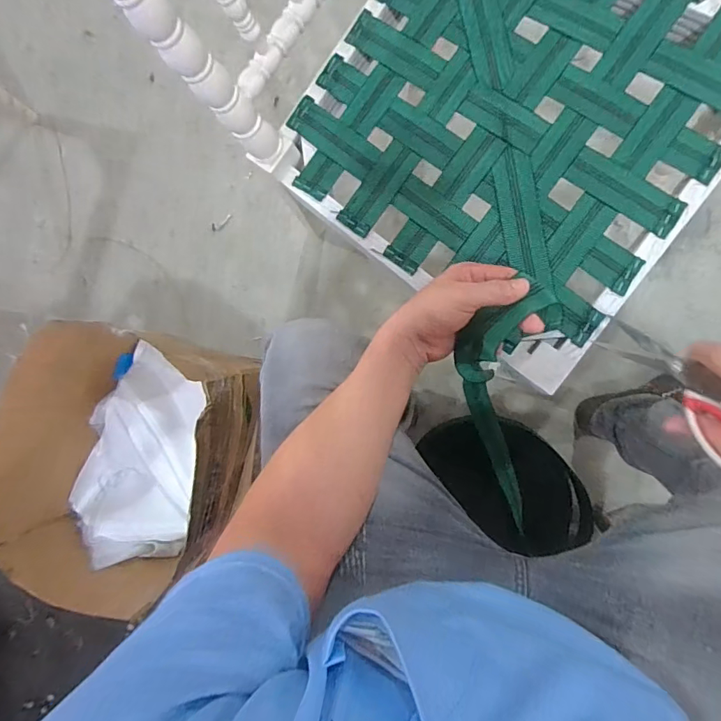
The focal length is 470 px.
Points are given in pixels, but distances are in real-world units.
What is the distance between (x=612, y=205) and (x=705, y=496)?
0.327 m

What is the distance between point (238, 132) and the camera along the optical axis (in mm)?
517

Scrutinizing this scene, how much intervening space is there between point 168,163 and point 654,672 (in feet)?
3.938

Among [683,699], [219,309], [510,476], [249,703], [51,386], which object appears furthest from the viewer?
[219,309]

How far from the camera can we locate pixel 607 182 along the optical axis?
53.1 centimetres

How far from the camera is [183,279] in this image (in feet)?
3.525

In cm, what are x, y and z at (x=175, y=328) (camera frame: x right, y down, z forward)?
(-42.9, -7.3, 107.6)

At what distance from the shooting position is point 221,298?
1070 mm

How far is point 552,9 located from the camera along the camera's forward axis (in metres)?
0.543

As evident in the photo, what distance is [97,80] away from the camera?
112.3 cm

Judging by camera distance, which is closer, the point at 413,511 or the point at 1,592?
the point at 413,511

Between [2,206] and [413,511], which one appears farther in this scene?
[2,206]

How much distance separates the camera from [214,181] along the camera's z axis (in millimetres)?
1055

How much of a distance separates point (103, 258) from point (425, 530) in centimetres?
101.6

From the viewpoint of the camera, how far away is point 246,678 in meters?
0.235

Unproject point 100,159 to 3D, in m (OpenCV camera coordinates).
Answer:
(-0.625, -0.484, 1.118)

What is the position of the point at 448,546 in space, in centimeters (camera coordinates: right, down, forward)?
(8.9, 18.9, 47.2)

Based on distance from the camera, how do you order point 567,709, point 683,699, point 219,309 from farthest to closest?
point 219,309 > point 683,699 > point 567,709

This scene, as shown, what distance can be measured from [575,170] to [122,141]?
1036 mm

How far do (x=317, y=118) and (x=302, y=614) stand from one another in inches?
21.65

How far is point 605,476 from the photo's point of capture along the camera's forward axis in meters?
0.927

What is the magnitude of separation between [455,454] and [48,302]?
0.987 m

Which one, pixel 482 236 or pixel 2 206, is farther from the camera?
pixel 2 206
